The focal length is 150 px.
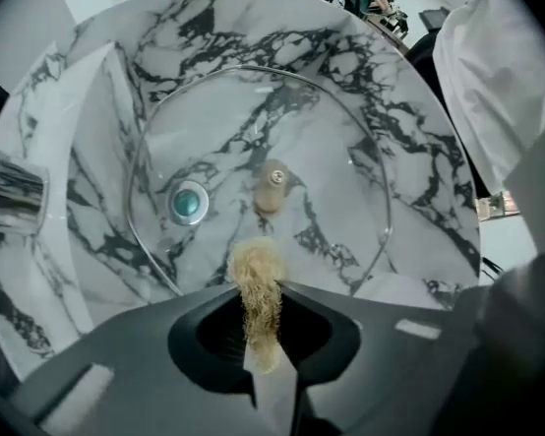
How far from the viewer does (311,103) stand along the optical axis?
0.760 feet

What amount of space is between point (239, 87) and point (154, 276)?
30.2 centimetres

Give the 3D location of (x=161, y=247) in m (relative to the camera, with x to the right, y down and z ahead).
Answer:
(-0.130, 0.037, 0.148)

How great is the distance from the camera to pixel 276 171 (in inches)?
6.44

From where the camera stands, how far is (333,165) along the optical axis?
0.226 metres

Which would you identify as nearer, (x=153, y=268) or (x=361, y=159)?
(x=153, y=268)

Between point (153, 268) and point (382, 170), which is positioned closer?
point (153, 268)

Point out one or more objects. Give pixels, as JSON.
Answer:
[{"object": "tan scrubber", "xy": [257, 294]}]

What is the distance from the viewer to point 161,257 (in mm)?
142

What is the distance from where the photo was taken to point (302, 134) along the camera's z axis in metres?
0.219

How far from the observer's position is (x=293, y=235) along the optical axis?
0.199 m

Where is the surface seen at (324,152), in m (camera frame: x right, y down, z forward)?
(0.086, -0.107, 0.225)

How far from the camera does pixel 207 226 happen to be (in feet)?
0.574

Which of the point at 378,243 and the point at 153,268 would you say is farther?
the point at 378,243

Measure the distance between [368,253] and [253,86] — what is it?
1.143 feet

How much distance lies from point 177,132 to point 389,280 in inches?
16.84

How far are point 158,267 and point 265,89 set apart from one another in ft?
1.034

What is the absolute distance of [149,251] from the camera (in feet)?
0.392
